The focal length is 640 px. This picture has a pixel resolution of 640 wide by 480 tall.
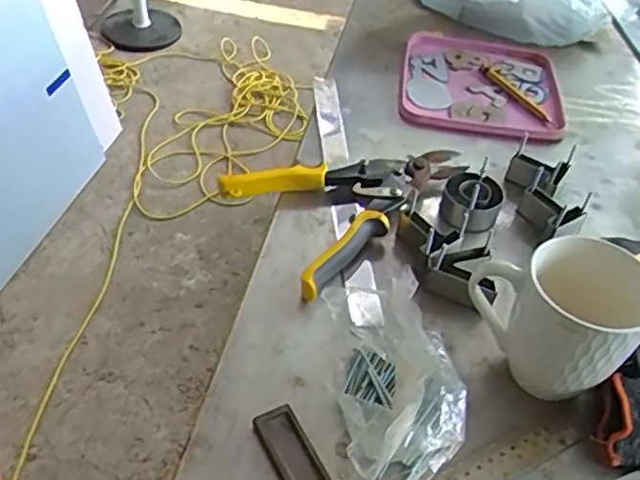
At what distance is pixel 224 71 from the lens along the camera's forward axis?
210.8 cm

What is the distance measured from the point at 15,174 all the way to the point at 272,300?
1230 mm

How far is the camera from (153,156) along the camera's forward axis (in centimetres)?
185.3

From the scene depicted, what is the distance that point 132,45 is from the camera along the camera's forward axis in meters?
2.27

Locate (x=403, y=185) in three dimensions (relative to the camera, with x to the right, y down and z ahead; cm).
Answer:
(7.7, -5.0, 59.0)

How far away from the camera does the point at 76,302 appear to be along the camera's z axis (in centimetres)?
144.6

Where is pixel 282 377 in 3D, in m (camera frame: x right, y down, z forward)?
(-0.027, 0.101, 0.466)

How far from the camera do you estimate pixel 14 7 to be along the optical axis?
1.45 meters

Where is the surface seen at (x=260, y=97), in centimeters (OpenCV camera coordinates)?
(-19.0, -45.6, 204.0)

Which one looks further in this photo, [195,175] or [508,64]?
[195,175]

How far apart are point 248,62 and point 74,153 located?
71.0 cm

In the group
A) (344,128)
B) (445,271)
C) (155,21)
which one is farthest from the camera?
(155,21)

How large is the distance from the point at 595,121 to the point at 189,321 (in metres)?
0.95

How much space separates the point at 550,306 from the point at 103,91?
1606 mm

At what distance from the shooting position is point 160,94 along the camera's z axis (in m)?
2.03

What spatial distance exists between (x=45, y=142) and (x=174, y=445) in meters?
0.83

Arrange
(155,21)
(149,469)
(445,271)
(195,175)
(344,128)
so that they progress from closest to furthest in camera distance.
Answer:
(445,271), (344,128), (149,469), (195,175), (155,21)

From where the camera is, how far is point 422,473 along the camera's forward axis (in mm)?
413

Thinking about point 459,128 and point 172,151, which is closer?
point 459,128

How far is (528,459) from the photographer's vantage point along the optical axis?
43.4 centimetres

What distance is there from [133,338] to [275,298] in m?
0.97

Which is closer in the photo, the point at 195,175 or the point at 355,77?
the point at 355,77

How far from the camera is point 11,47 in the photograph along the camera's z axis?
1475 mm
